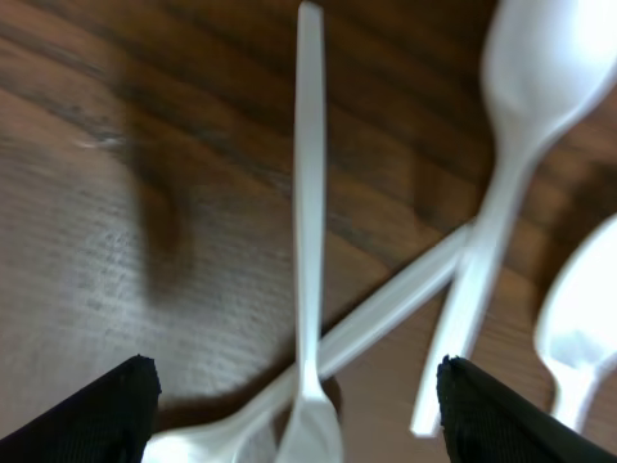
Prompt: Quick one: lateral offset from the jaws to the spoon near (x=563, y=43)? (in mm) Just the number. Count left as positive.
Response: -68

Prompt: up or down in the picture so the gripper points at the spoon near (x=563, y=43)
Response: up

